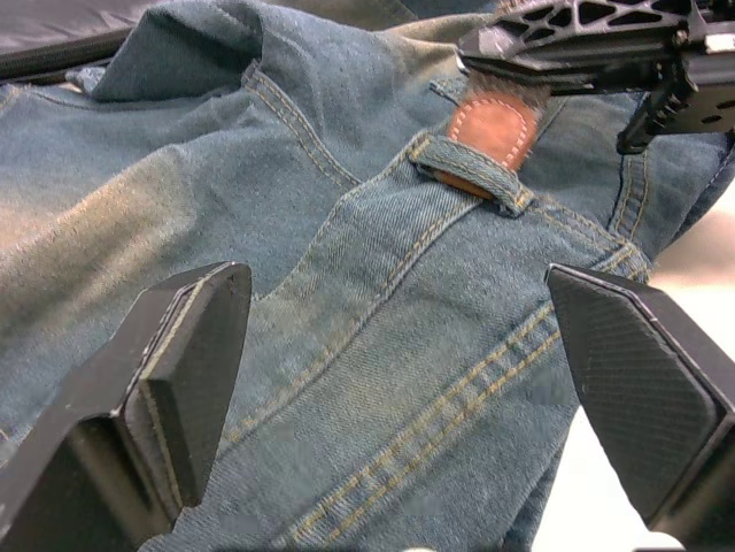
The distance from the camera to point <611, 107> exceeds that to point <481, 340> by 8.3 cm.
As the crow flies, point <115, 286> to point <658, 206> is 22.9 cm.
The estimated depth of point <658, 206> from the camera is 19.7 cm.
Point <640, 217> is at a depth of 19.5 cm.
